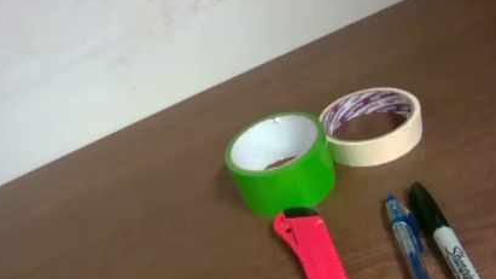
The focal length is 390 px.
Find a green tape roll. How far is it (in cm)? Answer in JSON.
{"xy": [284, 137], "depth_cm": 37.7}
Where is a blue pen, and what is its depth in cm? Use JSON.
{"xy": [402, 219], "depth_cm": 27.9}
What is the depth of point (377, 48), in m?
0.502
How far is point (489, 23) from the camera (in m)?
0.442
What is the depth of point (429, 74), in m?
0.414
